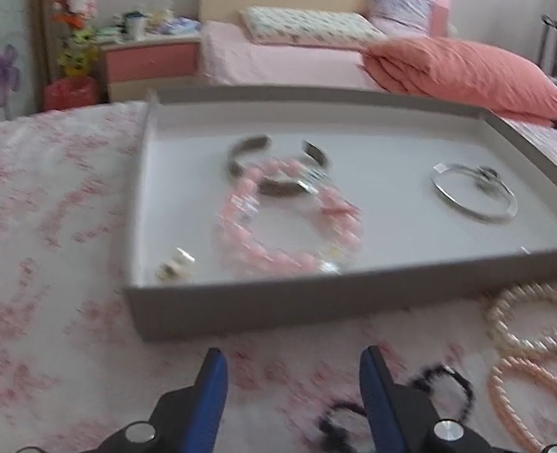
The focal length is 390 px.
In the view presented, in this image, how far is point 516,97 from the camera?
1.128 meters

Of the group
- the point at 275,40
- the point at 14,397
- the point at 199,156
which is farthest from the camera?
the point at 275,40

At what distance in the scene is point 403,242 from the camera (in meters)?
0.224

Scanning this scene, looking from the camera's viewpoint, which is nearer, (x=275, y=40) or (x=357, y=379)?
(x=357, y=379)

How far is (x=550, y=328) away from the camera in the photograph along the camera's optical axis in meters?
0.182

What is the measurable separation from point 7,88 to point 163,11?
87.8 centimetres

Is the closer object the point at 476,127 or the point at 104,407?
the point at 104,407

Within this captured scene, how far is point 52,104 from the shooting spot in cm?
158.6

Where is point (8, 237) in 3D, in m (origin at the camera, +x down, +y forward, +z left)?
(0.002, 0.198, 0.166)

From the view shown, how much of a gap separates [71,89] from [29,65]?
31.7 cm

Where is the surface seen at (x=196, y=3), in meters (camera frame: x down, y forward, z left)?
(-1.241, 1.870, 0.460)

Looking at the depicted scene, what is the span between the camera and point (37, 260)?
0.187 m

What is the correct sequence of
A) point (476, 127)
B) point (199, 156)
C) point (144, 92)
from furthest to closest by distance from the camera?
point (144, 92) → point (476, 127) → point (199, 156)

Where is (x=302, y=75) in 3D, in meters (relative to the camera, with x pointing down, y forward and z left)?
(-0.553, 1.350, -0.083)

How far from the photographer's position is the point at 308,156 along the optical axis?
0.286 m

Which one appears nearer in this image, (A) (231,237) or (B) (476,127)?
(A) (231,237)

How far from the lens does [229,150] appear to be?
284 mm

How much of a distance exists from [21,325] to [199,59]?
71.01 inches

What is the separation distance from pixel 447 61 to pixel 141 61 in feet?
4.446

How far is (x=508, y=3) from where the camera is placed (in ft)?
7.096

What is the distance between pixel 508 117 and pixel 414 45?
421mm

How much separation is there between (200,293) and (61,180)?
17.3 cm

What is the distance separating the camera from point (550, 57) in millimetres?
2037
